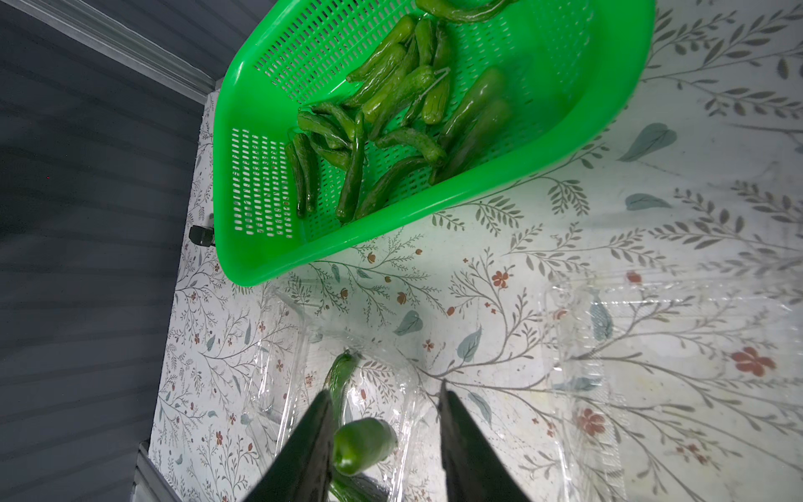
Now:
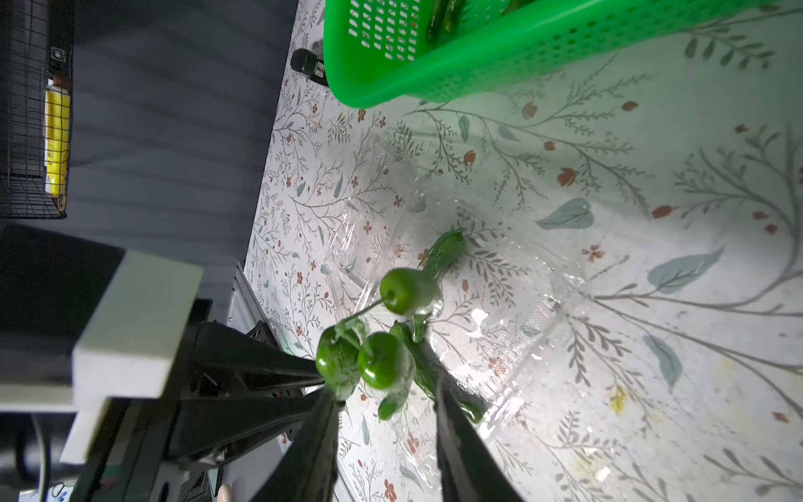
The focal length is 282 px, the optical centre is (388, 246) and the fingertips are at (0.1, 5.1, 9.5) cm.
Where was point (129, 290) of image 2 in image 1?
out of view
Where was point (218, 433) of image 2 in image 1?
out of view
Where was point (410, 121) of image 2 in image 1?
[298, 271]
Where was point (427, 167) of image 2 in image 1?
[317, 304]
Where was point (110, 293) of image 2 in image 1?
out of view
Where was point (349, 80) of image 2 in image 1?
[238, 266]
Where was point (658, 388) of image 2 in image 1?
[485, 428]
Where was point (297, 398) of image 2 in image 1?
out of view
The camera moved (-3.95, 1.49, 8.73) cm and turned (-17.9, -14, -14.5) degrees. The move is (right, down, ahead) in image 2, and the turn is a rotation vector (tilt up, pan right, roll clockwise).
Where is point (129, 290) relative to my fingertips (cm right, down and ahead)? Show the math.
Same point in image 1: out of view, so can't triangulate
Estimated depth ≈ 7.8 cm
Right of the camera = (x - centre x) · depth / focal length = (129 - 388) · 7.8 / 282 = -7.2 cm
Down from the camera = (y - centre y) · depth / focal length = (290 - 246) · 7.8 / 282 = 1.2 cm
Offset = (right, down, depth) - fingertips = (-7.2, 1.2, 7.8) - (0.1, 5.1, 9.5) = (-7.3, -3.9, -1.7) cm
Would closing now pinch that exact spot? no
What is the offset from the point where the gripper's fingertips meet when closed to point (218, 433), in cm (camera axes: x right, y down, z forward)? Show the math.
Same point in image 1: out of view, so can't triangulate
Estimated depth ≈ 12.5 cm
Right of the camera ≈ -7.6 cm
Down from the camera ≈ 7.8 cm
Offset = (right, down, depth) - fingertips = (-7.6, 7.8, 12.5) - (0.1, 5.1, 9.5) = (-7.7, 2.7, 3.0) cm
Would closing now pinch that exact spot? no
